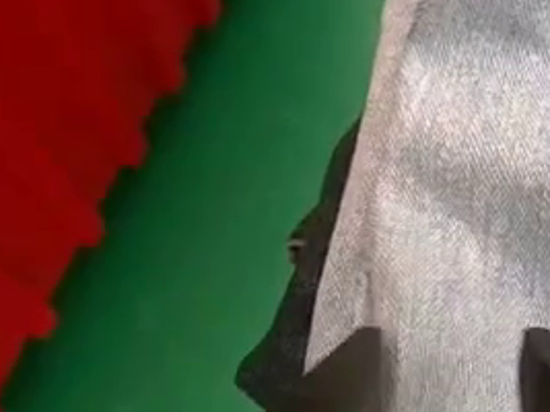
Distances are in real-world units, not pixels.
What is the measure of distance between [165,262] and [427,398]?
0.115m

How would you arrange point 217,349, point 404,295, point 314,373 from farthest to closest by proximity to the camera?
point 217,349 > point 404,295 > point 314,373

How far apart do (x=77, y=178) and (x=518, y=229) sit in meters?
0.129

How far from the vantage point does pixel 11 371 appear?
0.714ft

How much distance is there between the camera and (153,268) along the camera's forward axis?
228 millimetres

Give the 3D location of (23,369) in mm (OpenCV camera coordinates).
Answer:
(-78, 51, 218)

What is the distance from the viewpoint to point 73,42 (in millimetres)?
187

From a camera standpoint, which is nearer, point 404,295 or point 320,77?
point 404,295

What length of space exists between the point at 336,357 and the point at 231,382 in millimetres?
118

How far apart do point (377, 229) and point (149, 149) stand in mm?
119

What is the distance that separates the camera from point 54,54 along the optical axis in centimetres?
18.1

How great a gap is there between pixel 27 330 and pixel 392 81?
12.8cm

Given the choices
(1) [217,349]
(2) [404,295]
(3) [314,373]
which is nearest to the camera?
(3) [314,373]

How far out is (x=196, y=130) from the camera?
249mm

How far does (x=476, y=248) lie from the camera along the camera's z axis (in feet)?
0.504

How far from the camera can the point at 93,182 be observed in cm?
21.7

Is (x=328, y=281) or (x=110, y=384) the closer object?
(x=328, y=281)

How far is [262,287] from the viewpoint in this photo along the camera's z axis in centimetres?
21.3

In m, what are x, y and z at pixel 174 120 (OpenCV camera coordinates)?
(-0.036, -0.031, 0.252)

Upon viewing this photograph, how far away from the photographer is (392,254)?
0.499ft

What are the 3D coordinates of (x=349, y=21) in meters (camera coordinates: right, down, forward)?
(0.029, -0.071, 0.261)

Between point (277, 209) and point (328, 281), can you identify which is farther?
point (277, 209)

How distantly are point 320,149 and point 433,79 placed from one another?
2.82 inches
